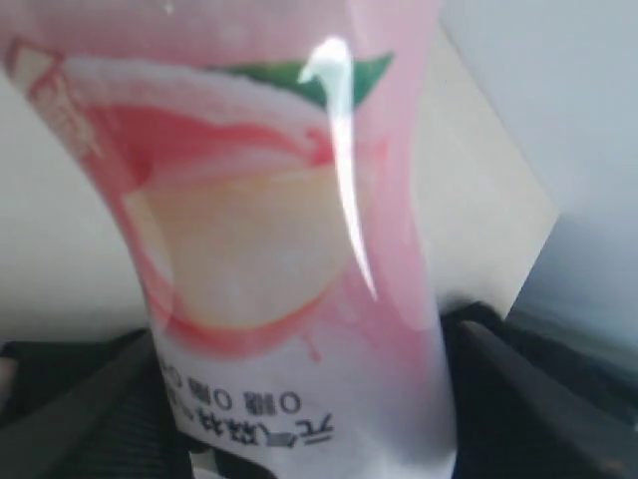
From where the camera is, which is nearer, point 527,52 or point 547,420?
point 547,420

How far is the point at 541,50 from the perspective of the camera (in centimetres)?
35.4

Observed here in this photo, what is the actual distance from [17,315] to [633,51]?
391 millimetres

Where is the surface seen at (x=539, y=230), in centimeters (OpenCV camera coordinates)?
(25.8, 0.8, 57.4)

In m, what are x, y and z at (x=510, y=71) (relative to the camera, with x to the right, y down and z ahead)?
(0.155, -0.121, 0.396)

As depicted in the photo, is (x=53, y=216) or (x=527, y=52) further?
(x=527, y=52)

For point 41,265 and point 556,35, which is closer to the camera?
point 41,265

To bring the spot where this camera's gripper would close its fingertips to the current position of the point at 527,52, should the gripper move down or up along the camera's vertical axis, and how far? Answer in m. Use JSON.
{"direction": "up", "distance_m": 0.157}

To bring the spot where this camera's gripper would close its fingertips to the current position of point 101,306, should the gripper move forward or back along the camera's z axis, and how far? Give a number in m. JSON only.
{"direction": "forward", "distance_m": 0.164}

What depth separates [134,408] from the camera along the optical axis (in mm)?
89

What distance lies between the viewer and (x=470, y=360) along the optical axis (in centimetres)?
10.6

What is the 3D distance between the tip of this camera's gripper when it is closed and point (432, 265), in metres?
0.363

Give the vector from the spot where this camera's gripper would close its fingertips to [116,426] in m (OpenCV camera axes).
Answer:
(-0.032, 0.001, -0.039)

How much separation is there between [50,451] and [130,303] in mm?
242

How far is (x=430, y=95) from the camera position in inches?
16.26

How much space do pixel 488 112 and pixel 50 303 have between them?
396 mm

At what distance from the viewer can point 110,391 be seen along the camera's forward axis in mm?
84

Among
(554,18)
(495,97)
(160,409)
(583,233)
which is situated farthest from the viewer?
(583,233)

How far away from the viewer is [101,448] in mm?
75

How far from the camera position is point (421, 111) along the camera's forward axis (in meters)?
0.412

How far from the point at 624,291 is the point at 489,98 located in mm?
365

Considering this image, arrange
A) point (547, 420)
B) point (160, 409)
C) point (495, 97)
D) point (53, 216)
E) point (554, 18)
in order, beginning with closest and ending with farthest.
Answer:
point (547, 420)
point (160, 409)
point (53, 216)
point (554, 18)
point (495, 97)

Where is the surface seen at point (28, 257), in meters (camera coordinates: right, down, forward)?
(-0.149, 0.018, 0.256)

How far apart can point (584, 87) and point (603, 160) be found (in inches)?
3.88

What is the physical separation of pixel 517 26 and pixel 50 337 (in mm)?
356

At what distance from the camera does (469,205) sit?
483 millimetres

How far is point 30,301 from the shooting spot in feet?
0.858
